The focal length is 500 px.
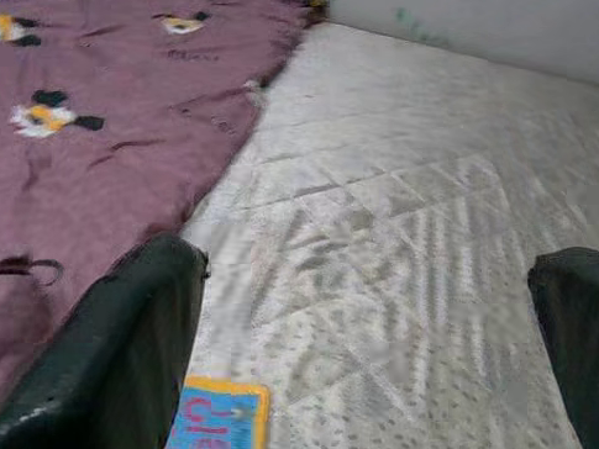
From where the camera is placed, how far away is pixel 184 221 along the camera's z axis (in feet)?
2.10

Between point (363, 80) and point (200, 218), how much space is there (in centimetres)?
59.8

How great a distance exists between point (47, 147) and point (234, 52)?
1.485ft

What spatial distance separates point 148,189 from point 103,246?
11.5 cm

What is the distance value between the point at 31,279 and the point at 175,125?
385 millimetres

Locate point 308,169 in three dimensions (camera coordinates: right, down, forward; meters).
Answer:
(0.014, -0.084, 0.790)

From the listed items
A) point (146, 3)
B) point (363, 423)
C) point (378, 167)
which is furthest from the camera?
point (146, 3)

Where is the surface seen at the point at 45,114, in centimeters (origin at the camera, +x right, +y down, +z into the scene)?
(-37.2, -16.1, 76.9)

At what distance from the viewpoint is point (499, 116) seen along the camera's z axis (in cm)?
107.0

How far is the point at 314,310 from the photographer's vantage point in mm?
566

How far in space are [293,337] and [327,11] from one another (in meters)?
1.10

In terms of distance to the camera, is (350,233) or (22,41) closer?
(350,233)

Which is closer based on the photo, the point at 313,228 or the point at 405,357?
the point at 405,357

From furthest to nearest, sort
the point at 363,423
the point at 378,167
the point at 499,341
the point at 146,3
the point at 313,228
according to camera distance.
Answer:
the point at 146,3 → the point at 378,167 → the point at 313,228 → the point at 499,341 → the point at 363,423

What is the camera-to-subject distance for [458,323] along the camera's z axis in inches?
22.75

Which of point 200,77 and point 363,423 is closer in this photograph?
point 363,423

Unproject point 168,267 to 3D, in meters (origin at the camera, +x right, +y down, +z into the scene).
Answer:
(-0.021, 0.007, 0.084)

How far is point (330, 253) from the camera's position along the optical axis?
0.64 m

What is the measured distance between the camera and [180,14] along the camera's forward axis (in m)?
1.14

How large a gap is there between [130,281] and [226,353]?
0.45m

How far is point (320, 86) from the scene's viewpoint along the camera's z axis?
103.7 centimetres

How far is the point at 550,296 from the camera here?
93 millimetres

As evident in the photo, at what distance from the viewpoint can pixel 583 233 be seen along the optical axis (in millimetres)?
767
